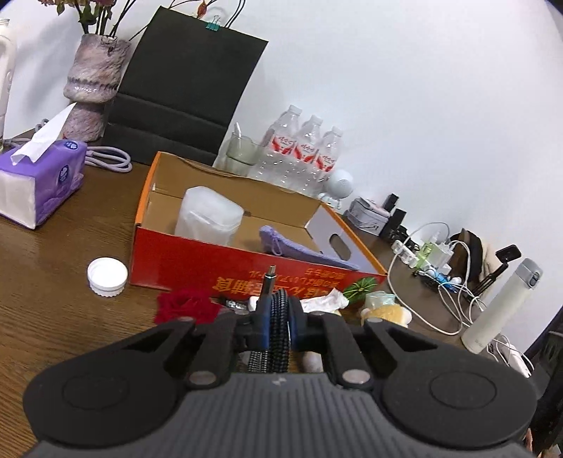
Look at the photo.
Is the distance from the camera to point (420,193) greater than the distance to point (92,121)?
Answer:
yes
how far point (92,121) from point (440,229)
Reply in plain English.
Answer:
Point (92,121) and point (440,229) are 124.5cm apart.
Roughly how far is point (236,115) from point (290,170) in the actual scene? Reply in plain English.
Answer:
Measured point to point, point (236,115) and point (290,170) are 19.7cm apart.
Along the viewing direction, how far away is point (344,42)? Reply in plain English.
Answer:
The camera is separated from point (344,42) by 53.5cm.
farther from camera: point (268,121) or point (440,229)? Reply in plain English.
Answer:
Between point (268,121) and point (440,229), the object deeper in the scene is point (440,229).
